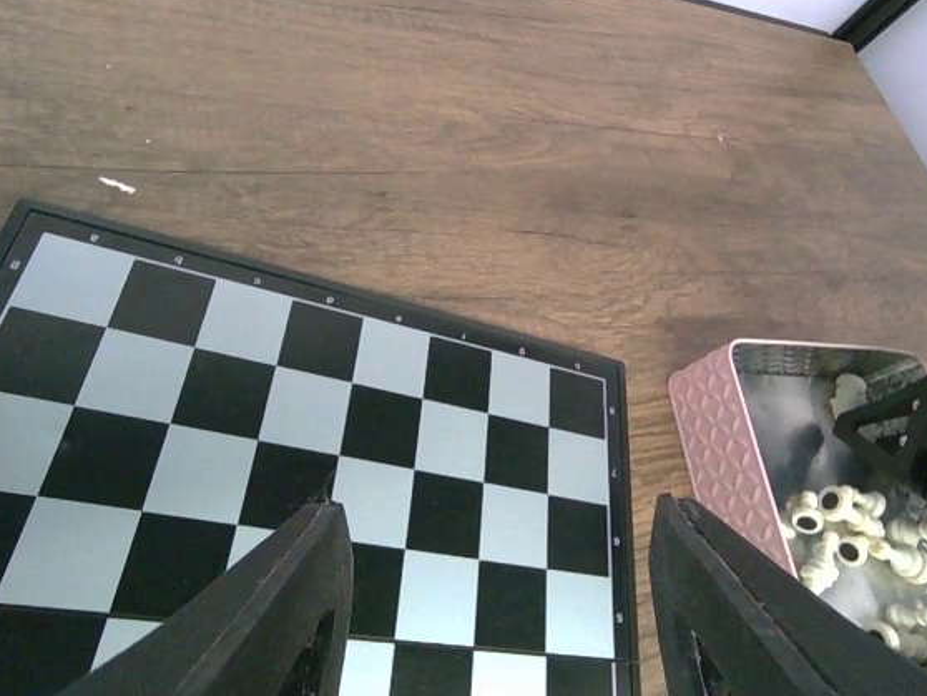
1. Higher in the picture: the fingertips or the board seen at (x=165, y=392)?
the board seen at (x=165, y=392)
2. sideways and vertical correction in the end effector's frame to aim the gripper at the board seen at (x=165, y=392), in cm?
left 12.5, then down 6.0
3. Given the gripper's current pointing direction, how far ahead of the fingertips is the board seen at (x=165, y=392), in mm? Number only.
133
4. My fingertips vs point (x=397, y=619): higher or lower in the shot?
higher
